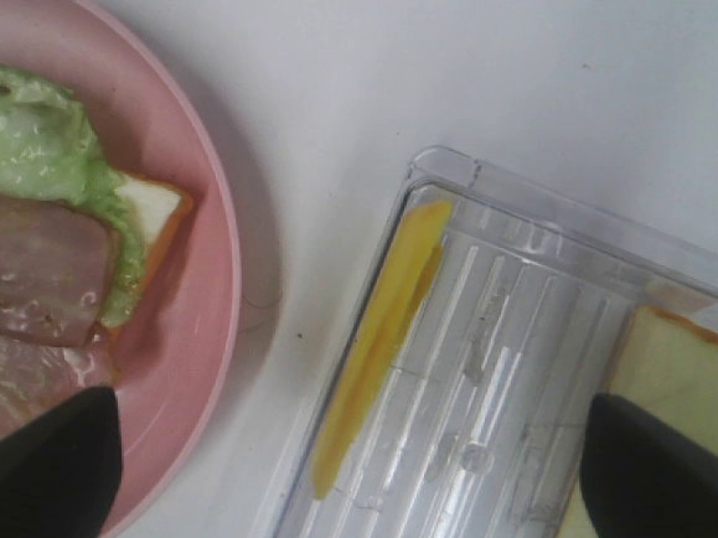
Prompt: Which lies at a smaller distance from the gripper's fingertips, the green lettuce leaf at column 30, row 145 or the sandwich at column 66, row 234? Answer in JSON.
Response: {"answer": "sandwich"}

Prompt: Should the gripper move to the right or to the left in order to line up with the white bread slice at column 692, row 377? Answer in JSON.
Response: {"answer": "right"}

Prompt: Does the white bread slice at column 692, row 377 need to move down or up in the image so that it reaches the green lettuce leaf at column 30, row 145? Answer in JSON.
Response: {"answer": "up"}

